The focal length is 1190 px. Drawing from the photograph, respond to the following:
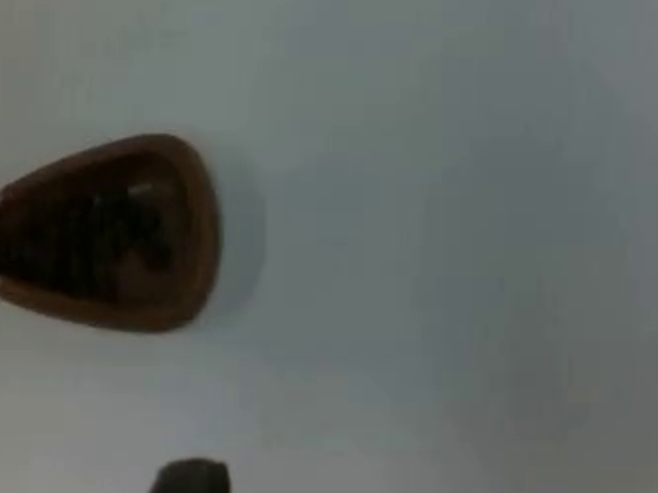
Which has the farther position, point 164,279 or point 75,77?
point 75,77

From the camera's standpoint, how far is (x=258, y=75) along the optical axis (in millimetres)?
472

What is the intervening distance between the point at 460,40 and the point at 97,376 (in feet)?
0.629

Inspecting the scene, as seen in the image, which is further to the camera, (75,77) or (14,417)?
(75,77)

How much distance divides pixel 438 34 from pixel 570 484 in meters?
0.180

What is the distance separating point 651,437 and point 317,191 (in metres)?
0.148

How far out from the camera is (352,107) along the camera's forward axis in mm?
466

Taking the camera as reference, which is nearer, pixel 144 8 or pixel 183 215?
pixel 183 215

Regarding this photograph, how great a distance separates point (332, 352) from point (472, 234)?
6.8 centimetres

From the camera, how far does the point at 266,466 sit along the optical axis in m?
0.420

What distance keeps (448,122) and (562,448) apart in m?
0.130

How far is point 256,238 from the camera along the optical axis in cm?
44.9

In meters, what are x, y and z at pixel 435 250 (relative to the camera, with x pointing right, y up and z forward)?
(0.039, -0.001, 0.444)

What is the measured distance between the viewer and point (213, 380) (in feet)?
1.416

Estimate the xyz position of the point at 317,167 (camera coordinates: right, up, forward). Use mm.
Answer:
(-4, 30, 458)

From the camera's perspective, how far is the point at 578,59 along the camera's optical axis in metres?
0.468

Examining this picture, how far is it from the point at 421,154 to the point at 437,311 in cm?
6.3

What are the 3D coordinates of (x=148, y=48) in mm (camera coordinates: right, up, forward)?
(-73, 80, 479)

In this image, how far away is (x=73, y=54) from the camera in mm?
480

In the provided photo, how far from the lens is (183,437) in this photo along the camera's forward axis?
425 mm

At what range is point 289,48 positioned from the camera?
47.6cm
